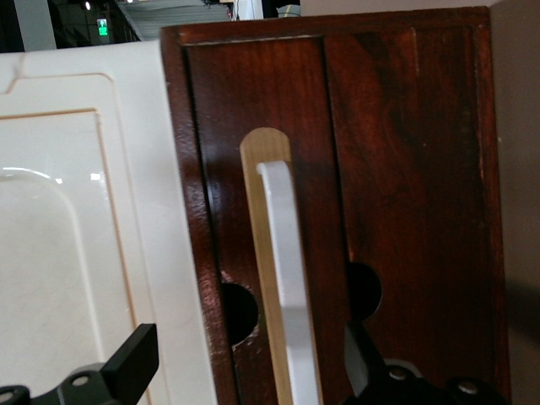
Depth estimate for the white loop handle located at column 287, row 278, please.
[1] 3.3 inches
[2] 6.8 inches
[2]
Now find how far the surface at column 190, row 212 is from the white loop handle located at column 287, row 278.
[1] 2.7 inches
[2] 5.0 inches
[1]
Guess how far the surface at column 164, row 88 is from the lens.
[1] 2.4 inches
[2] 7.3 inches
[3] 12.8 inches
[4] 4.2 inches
[2]
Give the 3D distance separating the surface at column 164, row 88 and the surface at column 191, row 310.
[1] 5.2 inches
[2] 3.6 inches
[1]
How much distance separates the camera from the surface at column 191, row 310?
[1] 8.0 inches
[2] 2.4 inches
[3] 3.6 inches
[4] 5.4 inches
[1]
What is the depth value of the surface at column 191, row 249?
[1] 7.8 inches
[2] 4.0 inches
[1]
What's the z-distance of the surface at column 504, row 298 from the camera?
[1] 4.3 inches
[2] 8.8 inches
[2]
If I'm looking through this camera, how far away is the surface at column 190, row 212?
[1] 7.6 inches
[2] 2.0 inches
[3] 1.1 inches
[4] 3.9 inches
[1]
